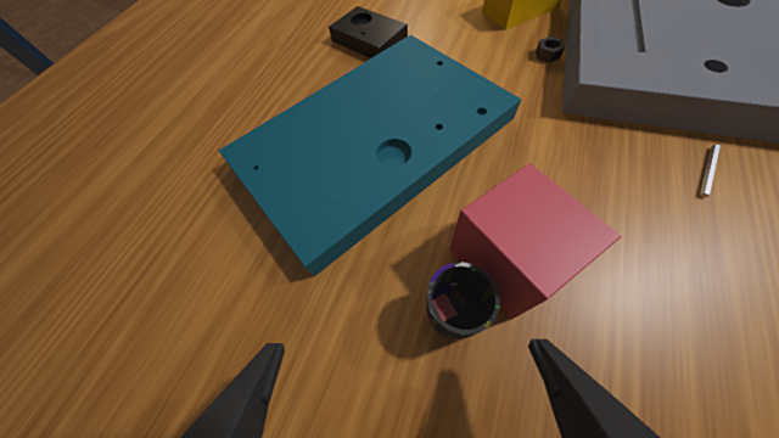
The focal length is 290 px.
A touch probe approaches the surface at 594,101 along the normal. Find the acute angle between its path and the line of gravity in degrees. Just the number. 90
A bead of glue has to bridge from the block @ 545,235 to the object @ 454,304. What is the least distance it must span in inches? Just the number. 0.2
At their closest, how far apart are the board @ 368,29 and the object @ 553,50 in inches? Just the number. 4.7
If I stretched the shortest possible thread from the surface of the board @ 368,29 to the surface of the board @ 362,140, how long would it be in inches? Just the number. 0.5
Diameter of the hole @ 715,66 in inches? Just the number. 0.6
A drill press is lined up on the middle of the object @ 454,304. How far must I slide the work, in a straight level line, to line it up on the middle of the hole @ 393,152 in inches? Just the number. 4.2
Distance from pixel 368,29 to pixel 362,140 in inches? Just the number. 5.6
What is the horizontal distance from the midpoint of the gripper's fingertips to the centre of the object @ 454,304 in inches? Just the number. 1.3
